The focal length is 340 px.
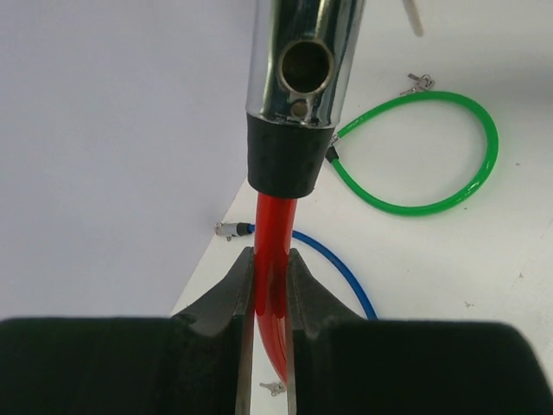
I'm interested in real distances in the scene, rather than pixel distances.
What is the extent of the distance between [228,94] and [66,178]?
0.276 meters

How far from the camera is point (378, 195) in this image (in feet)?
1.568

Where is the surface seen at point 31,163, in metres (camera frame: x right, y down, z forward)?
(-0.311, -0.061, 0.416)

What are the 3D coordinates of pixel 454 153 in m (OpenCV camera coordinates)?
(0.227, -0.077, 0.432)

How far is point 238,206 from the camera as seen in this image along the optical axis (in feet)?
2.116

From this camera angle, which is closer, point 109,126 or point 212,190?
point 109,126

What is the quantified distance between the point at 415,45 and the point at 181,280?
0.576m

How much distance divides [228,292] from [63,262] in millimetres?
501

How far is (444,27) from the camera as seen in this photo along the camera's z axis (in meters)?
0.496

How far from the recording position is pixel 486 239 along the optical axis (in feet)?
1.248

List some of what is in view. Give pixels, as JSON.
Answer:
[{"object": "red cable", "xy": [273, 225]}]

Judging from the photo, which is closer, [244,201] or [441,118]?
[441,118]

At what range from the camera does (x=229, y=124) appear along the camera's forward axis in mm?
586

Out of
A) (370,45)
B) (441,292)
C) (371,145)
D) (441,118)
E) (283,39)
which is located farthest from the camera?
(370,45)

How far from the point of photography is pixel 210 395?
0.181ft

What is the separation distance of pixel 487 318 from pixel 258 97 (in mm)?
390

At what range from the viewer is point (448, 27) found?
492 millimetres

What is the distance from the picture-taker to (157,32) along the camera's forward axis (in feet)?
1.484
